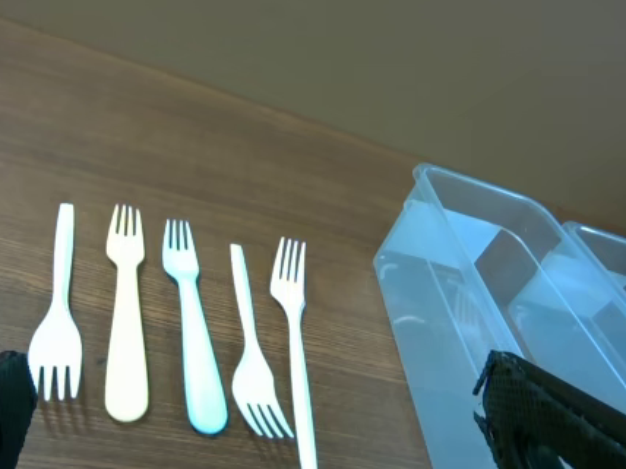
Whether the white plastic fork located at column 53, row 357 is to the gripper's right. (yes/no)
no
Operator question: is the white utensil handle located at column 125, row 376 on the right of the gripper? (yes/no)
no
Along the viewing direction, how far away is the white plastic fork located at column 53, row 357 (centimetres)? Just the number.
25.0
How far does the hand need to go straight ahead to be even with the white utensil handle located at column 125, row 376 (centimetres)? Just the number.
11.9
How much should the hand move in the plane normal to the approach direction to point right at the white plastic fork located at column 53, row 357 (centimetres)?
left 11.0 / down 10.9
